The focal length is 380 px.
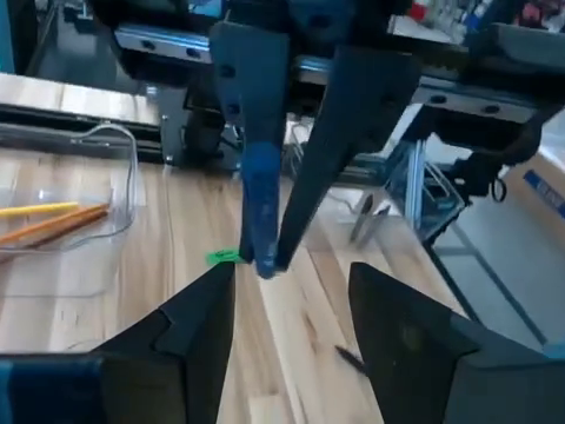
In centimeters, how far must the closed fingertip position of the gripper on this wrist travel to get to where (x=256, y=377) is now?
31.5

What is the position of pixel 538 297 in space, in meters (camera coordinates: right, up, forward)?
(1.446, -0.484, 2.206)

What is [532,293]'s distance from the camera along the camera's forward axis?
2.216 meters

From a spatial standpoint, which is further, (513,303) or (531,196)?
(531,196)

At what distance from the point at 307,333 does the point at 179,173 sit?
294 mm

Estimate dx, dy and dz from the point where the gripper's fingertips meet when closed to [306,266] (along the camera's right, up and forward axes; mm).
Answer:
(27, -54, 411)

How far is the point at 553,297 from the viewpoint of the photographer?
226.4 centimetres

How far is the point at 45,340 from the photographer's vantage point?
1.095ft

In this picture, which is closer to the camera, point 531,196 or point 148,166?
point 148,166

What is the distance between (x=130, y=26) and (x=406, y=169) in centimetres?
61.1

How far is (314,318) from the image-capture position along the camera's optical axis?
46.5cm

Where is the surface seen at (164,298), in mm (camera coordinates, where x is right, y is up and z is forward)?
(-130, -95, 409)

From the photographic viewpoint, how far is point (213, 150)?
1.913 feet

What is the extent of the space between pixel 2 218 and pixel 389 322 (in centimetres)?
45.9

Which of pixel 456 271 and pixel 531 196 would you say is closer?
pixel 456 271

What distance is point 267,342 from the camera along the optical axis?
1.375 ft

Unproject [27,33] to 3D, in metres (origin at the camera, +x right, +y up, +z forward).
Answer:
(-1.155, 0.808, 1.662)

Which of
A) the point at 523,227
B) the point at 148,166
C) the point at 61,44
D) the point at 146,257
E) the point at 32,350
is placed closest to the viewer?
the point at 32,350

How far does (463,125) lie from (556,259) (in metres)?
2.994

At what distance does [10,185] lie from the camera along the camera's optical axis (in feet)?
1.424

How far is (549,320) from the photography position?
2089 mm

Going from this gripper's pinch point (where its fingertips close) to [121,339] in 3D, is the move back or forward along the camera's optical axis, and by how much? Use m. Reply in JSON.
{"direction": "back", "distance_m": 0.048}

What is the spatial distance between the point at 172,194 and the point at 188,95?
0.138 m

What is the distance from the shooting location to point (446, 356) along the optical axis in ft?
0.204

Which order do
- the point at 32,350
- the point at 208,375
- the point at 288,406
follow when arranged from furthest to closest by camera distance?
the point at 288,406
the point at 32,350
the point at 208,375

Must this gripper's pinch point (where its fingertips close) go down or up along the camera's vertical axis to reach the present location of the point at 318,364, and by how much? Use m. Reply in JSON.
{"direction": "down", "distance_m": 0.149}

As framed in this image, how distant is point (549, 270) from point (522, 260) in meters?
0.202
